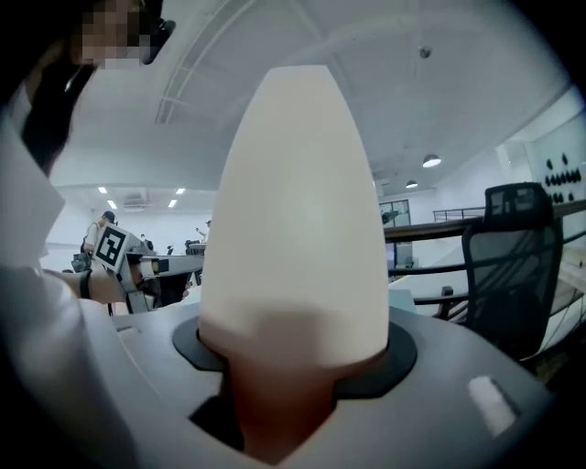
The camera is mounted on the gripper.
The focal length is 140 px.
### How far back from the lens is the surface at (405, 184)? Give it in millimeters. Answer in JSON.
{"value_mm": 4535}

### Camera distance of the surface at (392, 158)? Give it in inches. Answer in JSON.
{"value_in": 146.2}

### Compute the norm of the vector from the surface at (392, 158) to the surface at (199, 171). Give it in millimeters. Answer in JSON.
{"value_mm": 5580}

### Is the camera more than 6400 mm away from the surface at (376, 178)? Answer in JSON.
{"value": false}

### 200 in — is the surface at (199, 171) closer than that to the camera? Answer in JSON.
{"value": true}

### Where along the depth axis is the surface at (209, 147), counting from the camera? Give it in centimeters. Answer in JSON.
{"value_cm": 238.7}

